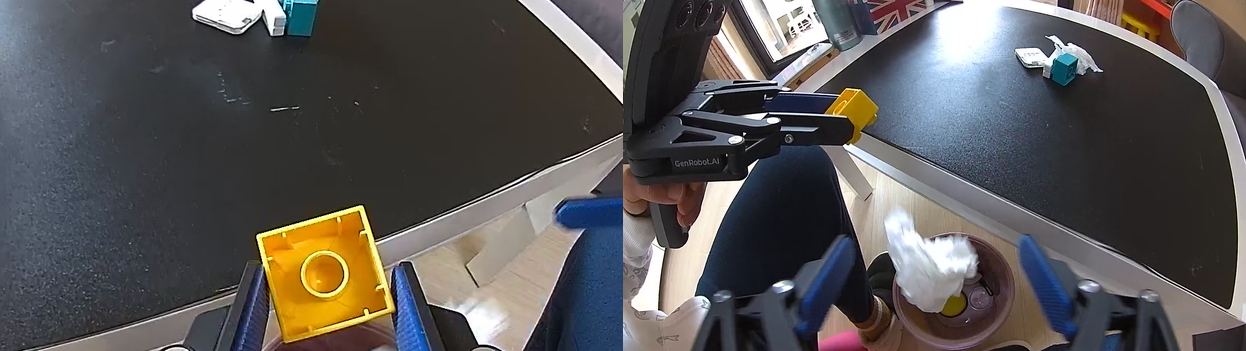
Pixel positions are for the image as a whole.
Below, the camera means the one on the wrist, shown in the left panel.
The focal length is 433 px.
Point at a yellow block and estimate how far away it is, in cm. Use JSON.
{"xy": [324, 271], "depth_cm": 11.7}
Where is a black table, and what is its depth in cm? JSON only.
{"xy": [115, 130], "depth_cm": 23.7}
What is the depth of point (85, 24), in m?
0.294
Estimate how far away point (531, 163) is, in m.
0.295
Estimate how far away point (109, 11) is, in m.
0.308
